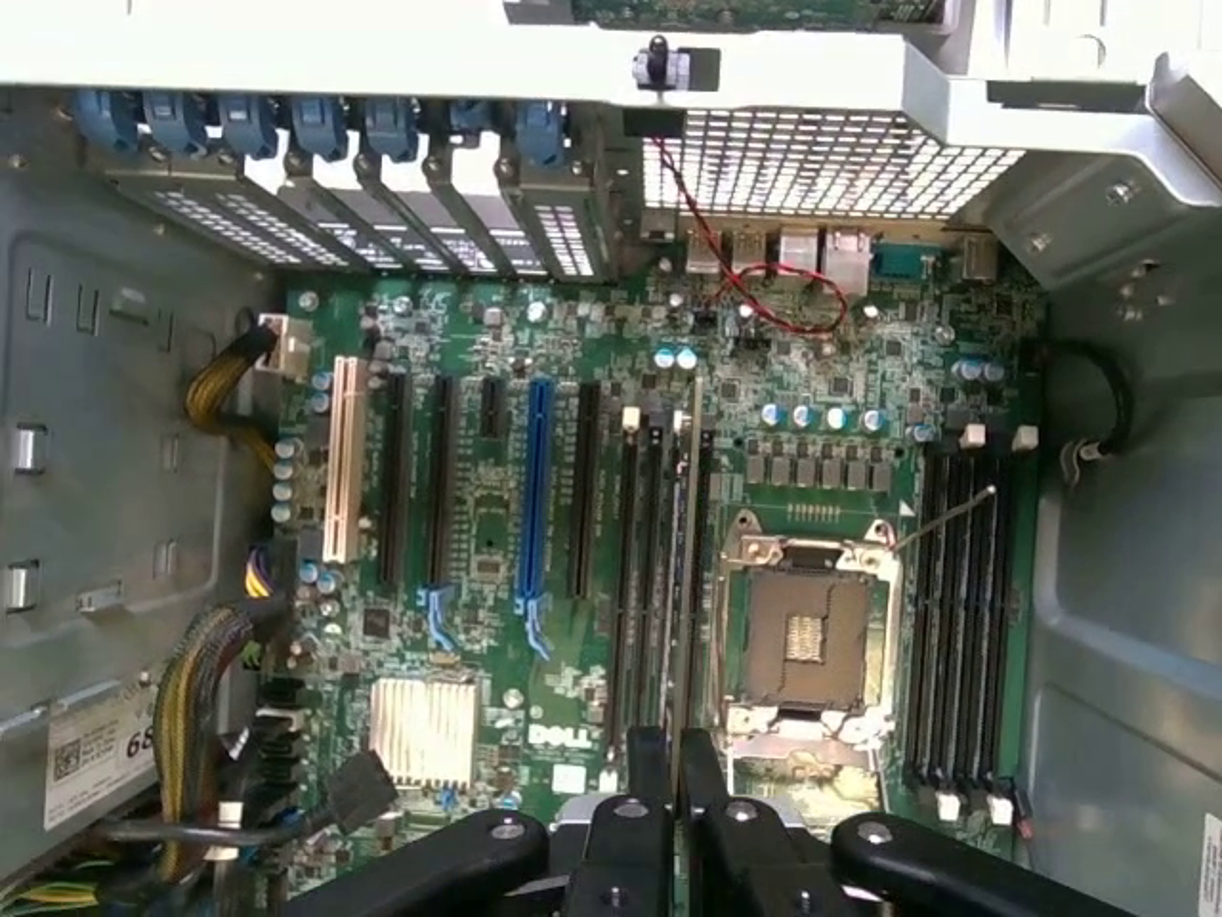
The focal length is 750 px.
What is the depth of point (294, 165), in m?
0.216
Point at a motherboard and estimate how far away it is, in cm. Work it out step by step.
Position in the image: (579, 514)
Edges: (297, 581), (1029, 544)
Span in the image = √((1029 − 297)² + (581 − 544)²) = 733 px
True span ≈ 30.8 cm
Depth = focal length × true span / span in the image = 750 × 30.8 / 733 = 31.5 cm
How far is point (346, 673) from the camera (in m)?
0.327
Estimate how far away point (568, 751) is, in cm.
32.2
